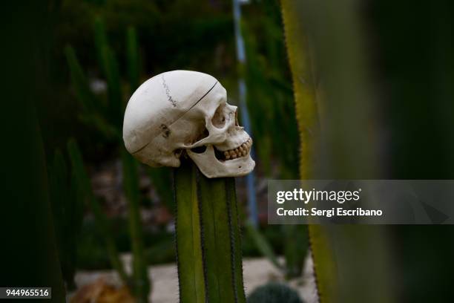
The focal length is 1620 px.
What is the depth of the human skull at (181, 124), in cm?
260.3
